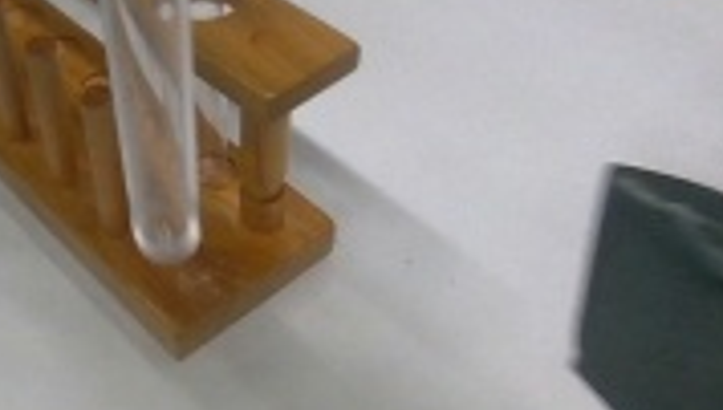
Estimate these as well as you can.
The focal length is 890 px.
I'd like the distance from the camera to the spot at pixel [83, 403]. I need it in inches. Just the number.
=> 9.8
which of the spot at pixel [229, 387] and the spot at pixel [595, 79] does the camera see from farther away
=> spot at pixel [595, 79]
what is distance of the spot at pixel [233, 367] to the camera
I need it in inches. Just the number.
=> 10.5
How far back from the lens is the spot at pixel [257, 351]? I need it in inches. Just the number.
=> 10.7
